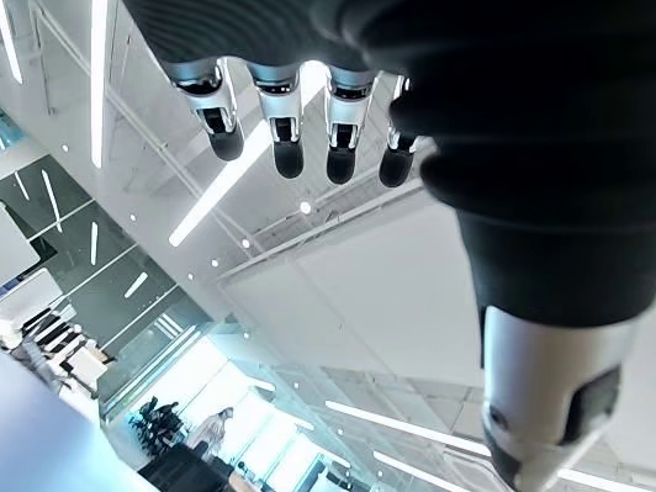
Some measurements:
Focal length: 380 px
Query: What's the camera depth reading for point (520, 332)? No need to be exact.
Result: Approximately 7 cm.
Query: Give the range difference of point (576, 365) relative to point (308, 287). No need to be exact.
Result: Approximately -253 cm.
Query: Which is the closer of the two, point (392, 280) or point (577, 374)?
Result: Point (577, 374).
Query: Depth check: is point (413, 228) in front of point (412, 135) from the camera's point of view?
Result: No.
